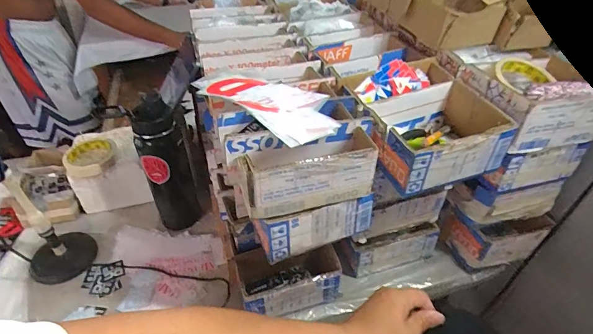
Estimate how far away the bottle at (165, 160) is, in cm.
67.5
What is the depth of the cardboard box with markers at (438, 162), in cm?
50.9
